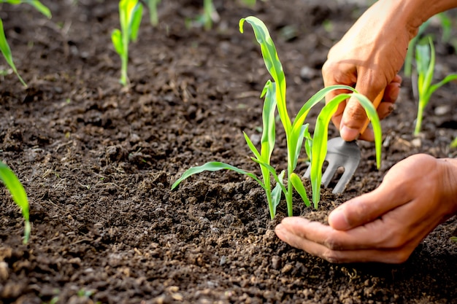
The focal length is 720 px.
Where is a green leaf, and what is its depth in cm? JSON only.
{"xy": [270, 64], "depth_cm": 65.2}
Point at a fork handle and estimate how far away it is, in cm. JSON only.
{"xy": [376, 105], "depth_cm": 74.9}
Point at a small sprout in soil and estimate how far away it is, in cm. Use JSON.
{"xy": [291, 131], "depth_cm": 66.1}
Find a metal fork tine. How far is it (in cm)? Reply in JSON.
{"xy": [339, 160], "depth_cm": 74.8}
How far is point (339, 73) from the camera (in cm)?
71.9
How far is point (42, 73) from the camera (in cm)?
93.5
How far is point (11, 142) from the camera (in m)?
0.77
